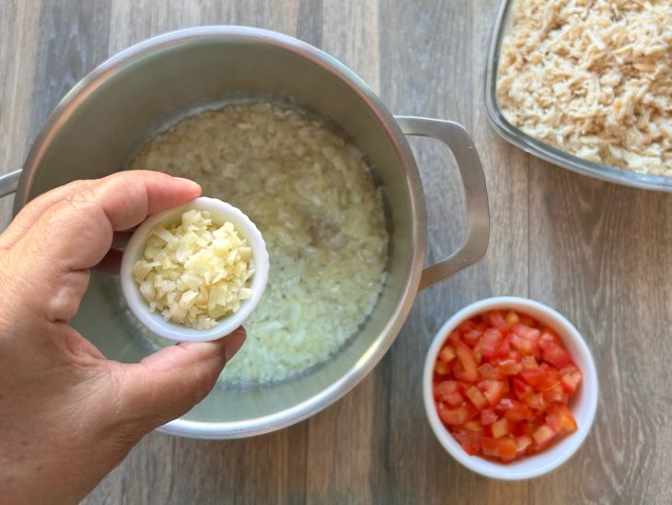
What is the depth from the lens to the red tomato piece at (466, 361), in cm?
38.1
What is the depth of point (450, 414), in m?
0.378
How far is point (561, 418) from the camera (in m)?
0.378
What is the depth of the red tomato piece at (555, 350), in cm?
38.4
